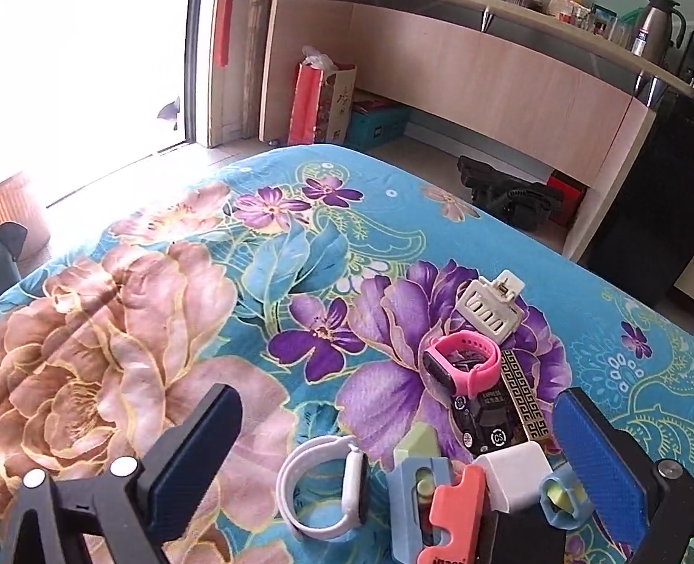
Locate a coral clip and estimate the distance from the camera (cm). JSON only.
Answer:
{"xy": [451, 528], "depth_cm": 16.3}

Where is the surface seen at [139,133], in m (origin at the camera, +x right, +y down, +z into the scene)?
(-0.963, -0.657, 1.417)

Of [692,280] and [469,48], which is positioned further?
[469,48]

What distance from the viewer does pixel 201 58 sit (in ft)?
3.925

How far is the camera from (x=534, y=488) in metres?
0.176

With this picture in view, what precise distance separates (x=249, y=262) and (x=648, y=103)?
0.990 meters

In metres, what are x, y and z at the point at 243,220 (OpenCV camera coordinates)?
(-0.101, -0.059, 0.349)

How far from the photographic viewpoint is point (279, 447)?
206mm

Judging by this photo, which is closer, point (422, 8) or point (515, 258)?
point (515, 258)

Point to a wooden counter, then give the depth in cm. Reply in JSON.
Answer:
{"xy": [478, 74], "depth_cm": 120.2}

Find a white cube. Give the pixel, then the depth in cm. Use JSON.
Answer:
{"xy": [515, 476], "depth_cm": 18.2}

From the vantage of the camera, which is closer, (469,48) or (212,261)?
(212,261)

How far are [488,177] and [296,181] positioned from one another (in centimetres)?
97.6

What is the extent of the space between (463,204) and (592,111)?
103.8cm

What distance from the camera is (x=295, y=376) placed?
0.806 ft

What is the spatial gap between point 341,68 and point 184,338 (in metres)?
1.311

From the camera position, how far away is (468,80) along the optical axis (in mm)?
1238

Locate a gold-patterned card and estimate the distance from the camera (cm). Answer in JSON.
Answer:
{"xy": [518, 397], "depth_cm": 23.9}

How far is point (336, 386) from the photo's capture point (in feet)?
0.799

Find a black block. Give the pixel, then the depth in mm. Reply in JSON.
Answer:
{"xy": [527, 546], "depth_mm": 146}

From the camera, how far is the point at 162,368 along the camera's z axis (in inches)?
8.85

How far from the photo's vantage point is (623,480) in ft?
0.191

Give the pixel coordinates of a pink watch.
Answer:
(460, 363)
